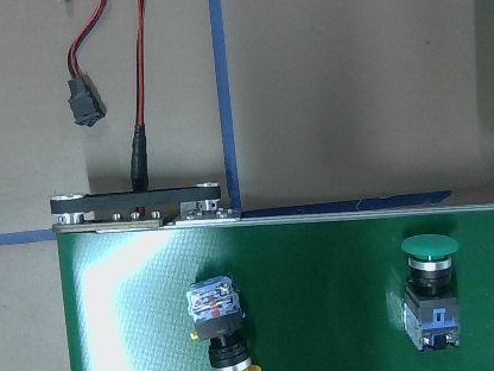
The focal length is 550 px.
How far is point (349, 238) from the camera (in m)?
0.406
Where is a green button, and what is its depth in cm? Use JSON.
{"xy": [428, 247], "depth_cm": 39.3}
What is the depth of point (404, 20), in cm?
45.7
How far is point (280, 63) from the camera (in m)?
0.458
